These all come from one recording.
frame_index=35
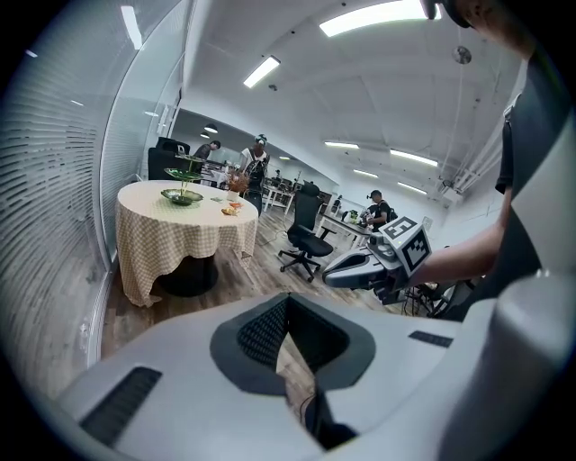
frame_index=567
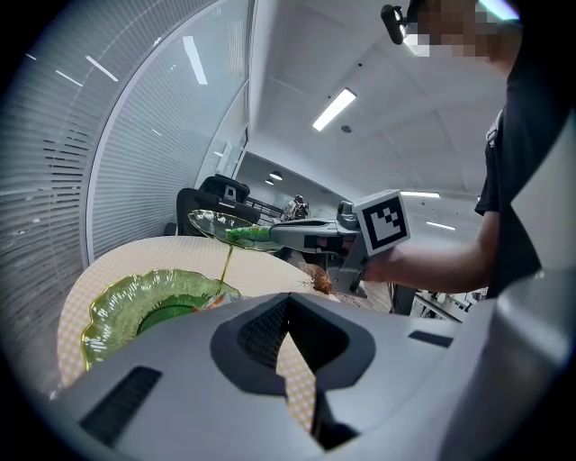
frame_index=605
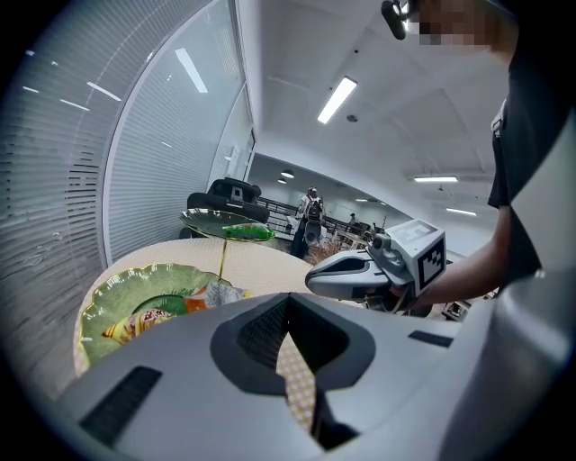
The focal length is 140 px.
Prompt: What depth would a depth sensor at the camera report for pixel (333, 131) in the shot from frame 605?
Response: approximately 305.2 centimeters

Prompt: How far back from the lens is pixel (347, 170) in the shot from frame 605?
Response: approximately 359.9 centimeters

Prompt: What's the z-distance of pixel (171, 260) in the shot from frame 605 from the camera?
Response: approximately 45.2 centimeters

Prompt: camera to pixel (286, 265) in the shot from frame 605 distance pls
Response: approximately 73.7 centimeters

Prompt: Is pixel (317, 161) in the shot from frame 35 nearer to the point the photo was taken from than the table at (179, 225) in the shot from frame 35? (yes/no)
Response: no

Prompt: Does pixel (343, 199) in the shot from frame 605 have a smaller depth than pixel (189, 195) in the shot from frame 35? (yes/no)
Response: no

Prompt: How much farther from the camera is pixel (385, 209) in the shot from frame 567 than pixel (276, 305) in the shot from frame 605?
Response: 5.0 centimeters

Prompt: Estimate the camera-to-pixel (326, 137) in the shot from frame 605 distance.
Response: approximately 326.4 centimeters

